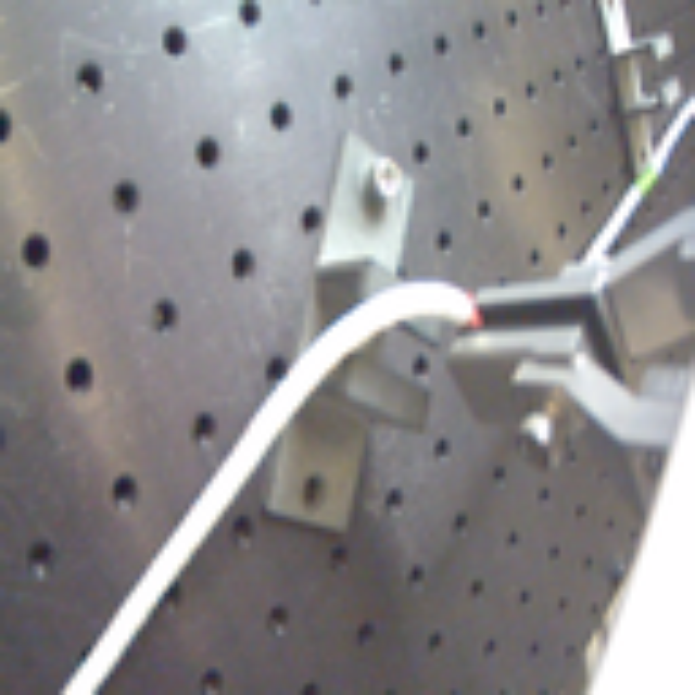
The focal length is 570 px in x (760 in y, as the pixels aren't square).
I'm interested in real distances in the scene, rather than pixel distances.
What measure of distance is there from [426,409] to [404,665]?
81 mm

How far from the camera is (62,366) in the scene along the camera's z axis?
0.123 metres

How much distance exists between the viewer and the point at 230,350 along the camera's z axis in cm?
14.9

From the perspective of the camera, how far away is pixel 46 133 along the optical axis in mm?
118

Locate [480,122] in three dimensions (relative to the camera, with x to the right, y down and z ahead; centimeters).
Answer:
(4.9, -6.6, 20.8)

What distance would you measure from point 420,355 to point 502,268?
1.91 inches

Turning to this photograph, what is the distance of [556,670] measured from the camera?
255 millimetres

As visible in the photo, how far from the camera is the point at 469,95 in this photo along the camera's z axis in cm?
20.4

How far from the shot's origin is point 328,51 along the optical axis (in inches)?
6.53

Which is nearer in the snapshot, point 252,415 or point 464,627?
point 252,415

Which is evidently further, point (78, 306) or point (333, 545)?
point (333, 545)

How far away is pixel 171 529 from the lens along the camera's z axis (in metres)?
0.140

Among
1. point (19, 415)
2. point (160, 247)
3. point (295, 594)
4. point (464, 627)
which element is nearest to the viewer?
point (19, 415)

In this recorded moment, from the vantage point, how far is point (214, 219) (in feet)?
0.478

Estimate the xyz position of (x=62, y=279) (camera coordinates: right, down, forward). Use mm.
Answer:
(-68, -13, 122)

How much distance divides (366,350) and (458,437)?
0.202ft

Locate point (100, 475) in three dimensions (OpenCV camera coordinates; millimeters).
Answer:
(-61, 23, 129)

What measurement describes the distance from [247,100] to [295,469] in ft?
0.258

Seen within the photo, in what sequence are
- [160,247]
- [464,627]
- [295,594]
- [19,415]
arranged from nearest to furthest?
[19,415]
[160,247]
[295,594]
[464,627]

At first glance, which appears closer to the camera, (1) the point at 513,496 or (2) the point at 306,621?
(2) the point at 306,621

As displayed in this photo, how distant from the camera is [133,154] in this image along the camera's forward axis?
0.132 metres

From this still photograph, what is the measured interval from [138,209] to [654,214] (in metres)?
0.297

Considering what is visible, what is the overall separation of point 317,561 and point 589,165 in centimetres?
19.5
